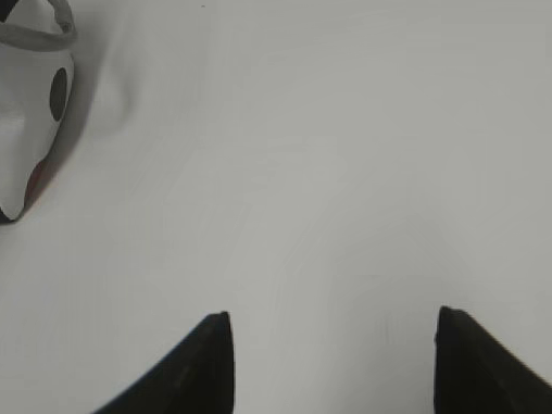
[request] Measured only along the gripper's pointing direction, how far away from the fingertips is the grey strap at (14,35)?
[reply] 11.9 inches
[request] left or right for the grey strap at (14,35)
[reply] left
